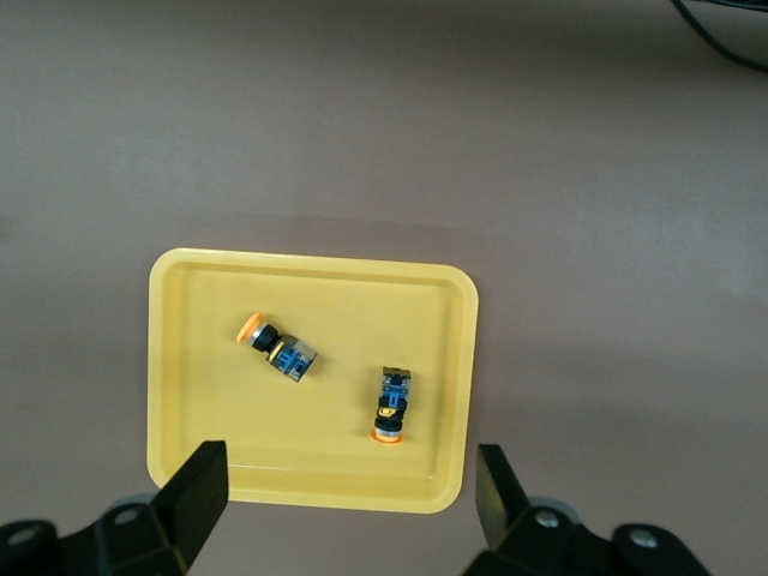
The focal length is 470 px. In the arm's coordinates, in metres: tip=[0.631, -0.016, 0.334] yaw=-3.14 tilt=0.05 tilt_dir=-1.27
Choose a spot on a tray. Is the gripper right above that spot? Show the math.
Tray: pixel (300, 444)
Spot straight below the gripper: (379, 325)
Error right in the picture ≈ -0.088 m
Error up in the picture ≈ -0.132 m
Picture right, in the arm's axes = (cos(yaw), sin(yaw)) = (cos(-3.14), sin(-3.14)) = (-1.000, -0.002)
Picture up, in the arm's axes = (-sin(yaw), cos(yaw)) = (0.002, -1.000)
Move = error right · picture right + error up · picture up = -0.088 · (-1.000, -0.002) + (-0.132) · (0.002, -1.000) = (0.088, 0.132) m
Target = tip + move = (0.631, -0.016) + (0.088, 0.132) = (0.719, 0.116) m
Length of the move = √(0.088² + 0.132²) = 0.159 m
Lined up (within 0.02 m)? 0.159 ≥ 0.02, so no
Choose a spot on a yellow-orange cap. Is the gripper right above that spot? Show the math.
Yellow-orange cap: pixel (255, 321)
Spot straight below the gripper: (379, 325)
Error right in the picture ≈ -0.129 m
Error up in the picture ≈ 0.007 m
Picture right, in the arm's axes = (cos(yaw), sin(yaw)) = (cos(-3.14), sin(-3.14)) = (-1.000, -0.002)
Picture up, in the arm's axes = (-sin(yaw), cos(yaw)) = (0.002, -1.000)
Move = error right · picture right + error up · picture up = -0.129 · (-1.000, -0.002) + 0.007 · (0.002, -1.000) = (0.129, -0.007) m
Target = tip + move = (0.631, -0.016) + (0.129, -0.007) = (0.760, -0.023) m
Length of the move = √(0.129² + (-0.007)²) = 0.129 m
Lined up (within 0.02 m)? 0.129 ≥ 0.02, so no
